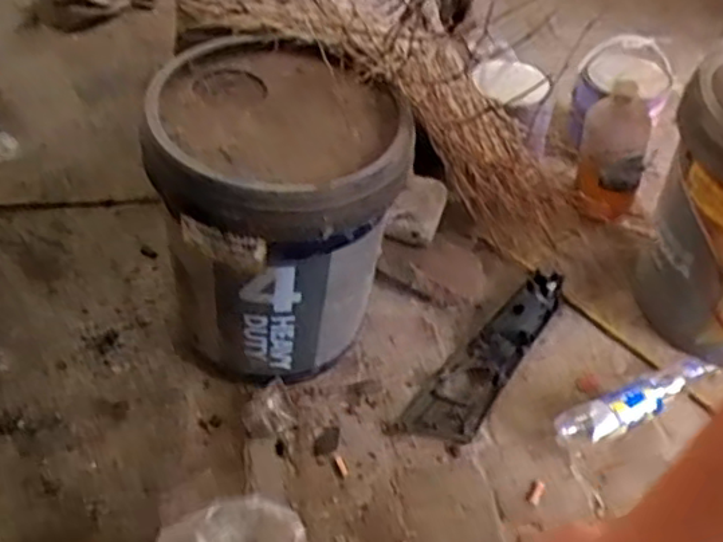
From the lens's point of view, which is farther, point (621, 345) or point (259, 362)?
point (621, 345)

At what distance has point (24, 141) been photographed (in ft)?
4.162

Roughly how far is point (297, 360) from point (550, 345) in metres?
0.371

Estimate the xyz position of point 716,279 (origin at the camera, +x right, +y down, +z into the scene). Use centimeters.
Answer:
(47.1, 1.2, 100.9)

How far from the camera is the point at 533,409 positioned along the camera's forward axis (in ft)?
3.349

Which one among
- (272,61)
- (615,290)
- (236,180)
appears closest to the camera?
(236,180)

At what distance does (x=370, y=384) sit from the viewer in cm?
103.2

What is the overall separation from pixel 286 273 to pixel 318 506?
0.965 ft

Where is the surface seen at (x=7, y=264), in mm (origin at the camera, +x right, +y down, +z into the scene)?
(-512, -9, 1099)

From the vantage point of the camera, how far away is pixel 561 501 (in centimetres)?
93.8

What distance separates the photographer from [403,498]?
0.931 metres

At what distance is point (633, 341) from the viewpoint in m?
1.103

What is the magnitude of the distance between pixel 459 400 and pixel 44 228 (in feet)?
2.183

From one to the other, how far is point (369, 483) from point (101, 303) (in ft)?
1.484

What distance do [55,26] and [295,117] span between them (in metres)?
0.857

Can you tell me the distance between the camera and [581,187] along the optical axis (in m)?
1.171

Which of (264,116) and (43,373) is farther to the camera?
(43,373)

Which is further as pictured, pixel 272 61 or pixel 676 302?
pixel 676 302

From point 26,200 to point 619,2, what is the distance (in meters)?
1.399

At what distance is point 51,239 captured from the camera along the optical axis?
1140 mm

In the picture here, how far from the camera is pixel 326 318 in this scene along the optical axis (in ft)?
3.071

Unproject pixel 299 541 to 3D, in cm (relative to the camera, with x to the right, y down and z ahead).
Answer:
(-6.4, 27.9, 78.6)

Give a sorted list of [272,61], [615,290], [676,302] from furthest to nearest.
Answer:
[615,290] > [676,302] > [272,61]
